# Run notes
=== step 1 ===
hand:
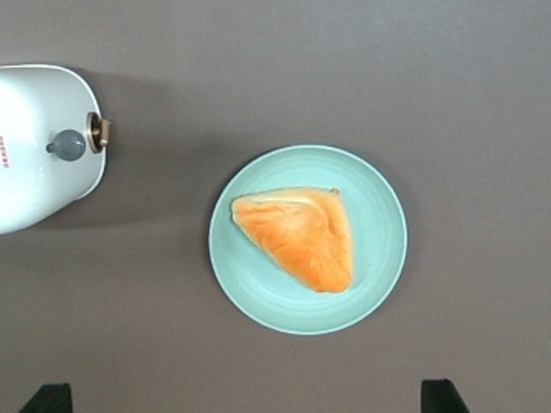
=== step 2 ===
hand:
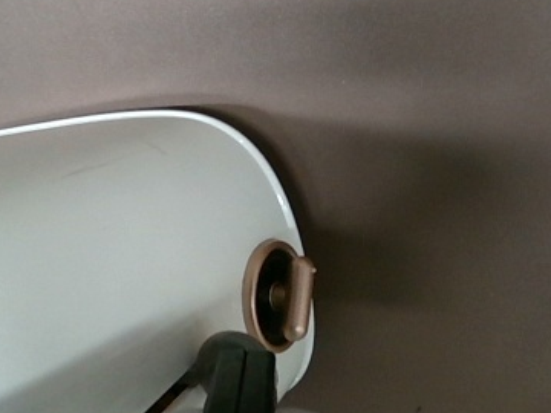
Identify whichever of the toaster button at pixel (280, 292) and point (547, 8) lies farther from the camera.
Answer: The toaster button at pixel (280, 292) is farther.
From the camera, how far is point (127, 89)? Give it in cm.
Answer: 26.6 centimeters.
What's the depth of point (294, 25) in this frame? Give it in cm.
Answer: That's 22.0 centimeters.
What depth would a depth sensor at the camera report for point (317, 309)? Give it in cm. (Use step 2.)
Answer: 26.1 centimeters.
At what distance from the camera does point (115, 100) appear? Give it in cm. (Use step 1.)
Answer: Roughly 58.9 centimeters.
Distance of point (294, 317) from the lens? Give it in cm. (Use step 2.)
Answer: That's 20.8 centimeters.
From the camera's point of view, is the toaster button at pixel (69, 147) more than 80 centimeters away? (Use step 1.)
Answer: No.
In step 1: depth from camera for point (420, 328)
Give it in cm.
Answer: I'd estimate 64.3 centimeters.
